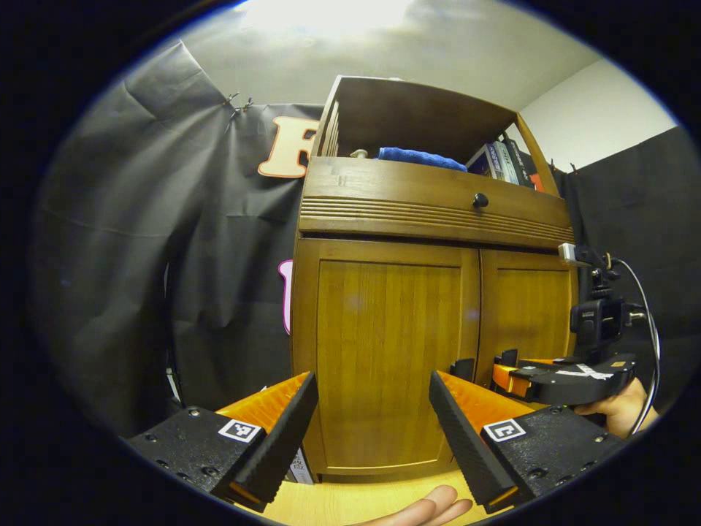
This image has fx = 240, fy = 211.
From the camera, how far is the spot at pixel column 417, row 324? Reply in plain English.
Around 29 centimetres.

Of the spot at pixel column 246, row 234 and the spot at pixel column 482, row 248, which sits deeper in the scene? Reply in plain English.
The spot at pixel column 246, row 234, by depth.

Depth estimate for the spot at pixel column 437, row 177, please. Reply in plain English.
Close to 34 centimetres.

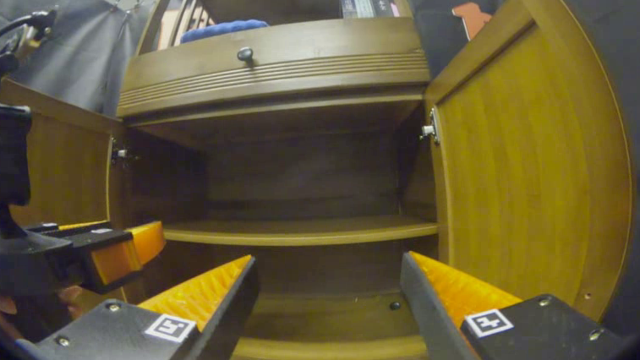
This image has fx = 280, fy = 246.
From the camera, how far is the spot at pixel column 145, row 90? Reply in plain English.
Around 40 centimetres.

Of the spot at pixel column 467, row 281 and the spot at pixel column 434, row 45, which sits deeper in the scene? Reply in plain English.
The spot at pixel column 434, row 45, by depth.

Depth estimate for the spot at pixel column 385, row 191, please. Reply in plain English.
Close to 75 centimetres.

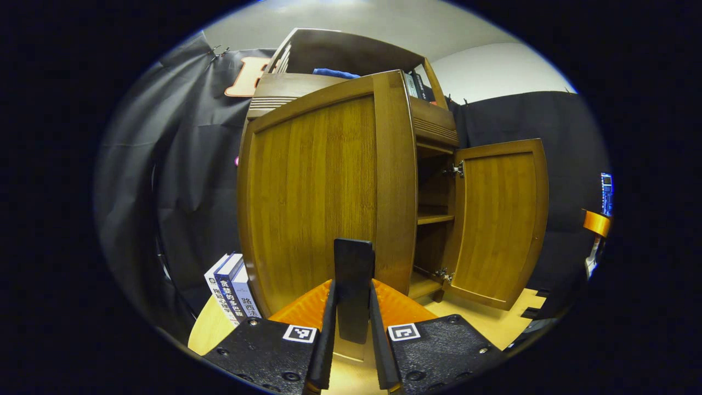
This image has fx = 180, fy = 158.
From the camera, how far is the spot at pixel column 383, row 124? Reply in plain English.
Around 13 centimetres.

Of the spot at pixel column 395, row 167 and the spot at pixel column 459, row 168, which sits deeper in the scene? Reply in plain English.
The spot at pixel column 459, row 168, by depth.

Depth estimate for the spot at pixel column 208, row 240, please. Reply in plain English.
Close to 51 centimetres.

